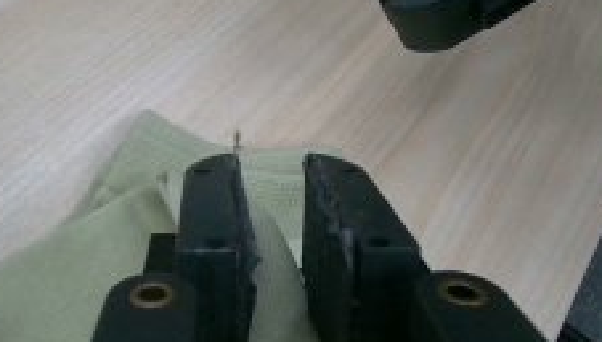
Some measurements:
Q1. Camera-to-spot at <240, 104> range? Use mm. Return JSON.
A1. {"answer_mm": 179}

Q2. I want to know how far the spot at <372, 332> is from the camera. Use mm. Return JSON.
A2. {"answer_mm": 79}

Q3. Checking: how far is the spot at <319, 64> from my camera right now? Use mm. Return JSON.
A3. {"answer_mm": 197}

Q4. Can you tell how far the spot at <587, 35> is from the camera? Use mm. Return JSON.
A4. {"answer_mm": 256}

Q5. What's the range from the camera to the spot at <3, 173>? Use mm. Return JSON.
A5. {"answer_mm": 142}

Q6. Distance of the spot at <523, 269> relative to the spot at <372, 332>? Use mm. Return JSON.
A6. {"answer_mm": 128}

